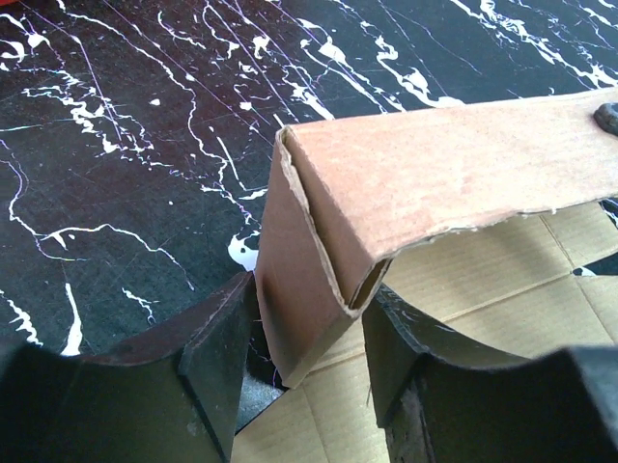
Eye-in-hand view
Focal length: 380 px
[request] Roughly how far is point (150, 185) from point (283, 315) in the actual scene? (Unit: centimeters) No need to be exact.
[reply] 10cm
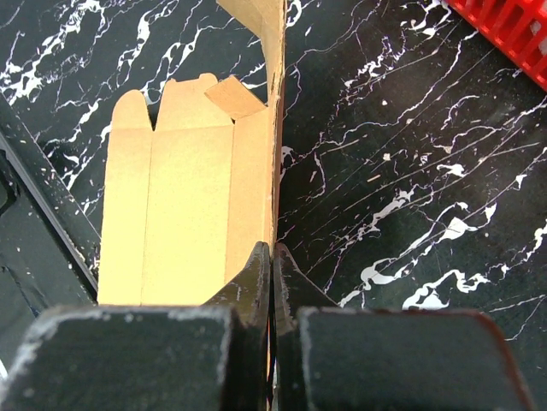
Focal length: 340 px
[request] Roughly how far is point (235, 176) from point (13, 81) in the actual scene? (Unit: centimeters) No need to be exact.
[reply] 32cm
